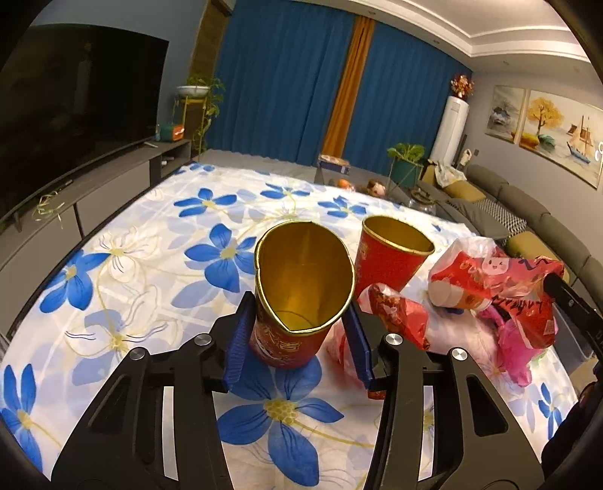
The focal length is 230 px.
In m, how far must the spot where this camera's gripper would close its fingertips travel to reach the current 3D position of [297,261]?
0.026

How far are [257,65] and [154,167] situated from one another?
2.154 metres

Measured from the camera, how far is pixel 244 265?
0.794 feet

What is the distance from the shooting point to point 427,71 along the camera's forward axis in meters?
2.225

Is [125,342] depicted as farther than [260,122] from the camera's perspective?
No

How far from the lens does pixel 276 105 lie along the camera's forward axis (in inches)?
105.11

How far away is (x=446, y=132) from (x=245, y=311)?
352.7 cm

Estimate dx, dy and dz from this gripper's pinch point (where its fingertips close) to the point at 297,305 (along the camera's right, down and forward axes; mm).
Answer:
(-1, 10, 22)

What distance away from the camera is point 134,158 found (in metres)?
1.175

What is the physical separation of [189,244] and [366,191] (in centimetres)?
115.9

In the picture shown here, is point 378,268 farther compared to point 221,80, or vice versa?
point 221,80

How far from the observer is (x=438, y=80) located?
227.3 cm

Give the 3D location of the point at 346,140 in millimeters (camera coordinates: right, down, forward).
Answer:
(638, -1358, 2873)

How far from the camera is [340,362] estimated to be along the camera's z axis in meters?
0.155

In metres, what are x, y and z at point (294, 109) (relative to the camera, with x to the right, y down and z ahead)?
(-0.060, -1.730, 2.693)

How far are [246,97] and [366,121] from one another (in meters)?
1.653

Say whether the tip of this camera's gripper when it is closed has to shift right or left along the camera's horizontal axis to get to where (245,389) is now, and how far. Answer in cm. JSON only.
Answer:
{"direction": "left", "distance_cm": 3.7}

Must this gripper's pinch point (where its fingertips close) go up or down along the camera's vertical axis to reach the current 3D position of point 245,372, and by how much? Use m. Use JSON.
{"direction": "down", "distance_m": 0.062}

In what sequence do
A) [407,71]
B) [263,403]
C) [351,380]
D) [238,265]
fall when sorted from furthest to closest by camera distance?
[407,71] > [238,265] > [351,380] > [263,403]

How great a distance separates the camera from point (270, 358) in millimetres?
137

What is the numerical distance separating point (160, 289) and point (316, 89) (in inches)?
122.74

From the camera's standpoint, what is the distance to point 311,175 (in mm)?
2740

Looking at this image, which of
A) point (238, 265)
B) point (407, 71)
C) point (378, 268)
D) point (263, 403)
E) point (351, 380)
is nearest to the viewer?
point (263, 403)

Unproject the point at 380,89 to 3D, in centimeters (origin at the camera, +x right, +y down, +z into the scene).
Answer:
(109.5, -203.2, 247.0)

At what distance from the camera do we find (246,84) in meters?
2.514

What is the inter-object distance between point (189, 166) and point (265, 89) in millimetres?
2781

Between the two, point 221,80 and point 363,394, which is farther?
point 221,80
